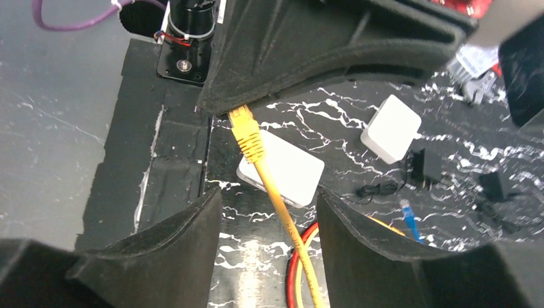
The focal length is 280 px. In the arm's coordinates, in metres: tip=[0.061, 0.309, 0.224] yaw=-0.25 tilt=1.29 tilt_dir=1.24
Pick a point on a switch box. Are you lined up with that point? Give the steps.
Switch box: pixel (288, 170)
Where the gripper would land if lowered straight down: (216, 237)
Gap right in the image: about 0.086 m
Gap up in the image: about 0.084 m
Image right, in the arm's axes = (cos(yaw), sin(yaw)) = (cos(-0.25), sin(-0.25)) = (0.969, -0.247)
Image up, in the arm's axes = (-sin(yaw), cos(yaw)) = (0.247, 0.969)
Move = gap right * image right + gap up * image up = 0.086 * (0.969, -0.247) + 0.084 * (0.247, 0.969) = (0.104, 0.060) m
Target = tip + move = (0.061, 0.309) + (0.104, 0.060) = (0.165, 0.369) m
Length of the move = sqrt(0.104^2 + 0.060^2) = 0.120 m
Lined up (within 0.02 m)? 0.120 >= 0.02, so no
